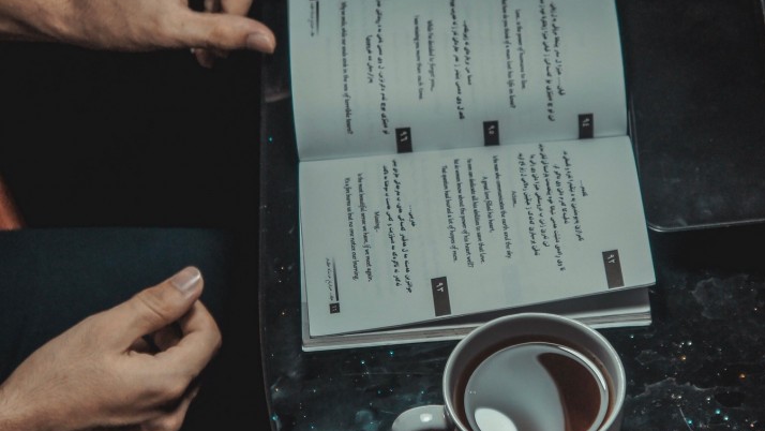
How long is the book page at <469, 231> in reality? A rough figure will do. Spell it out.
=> Nineteen centimetres
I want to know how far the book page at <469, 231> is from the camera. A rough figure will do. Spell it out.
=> Seventy-four centimetres
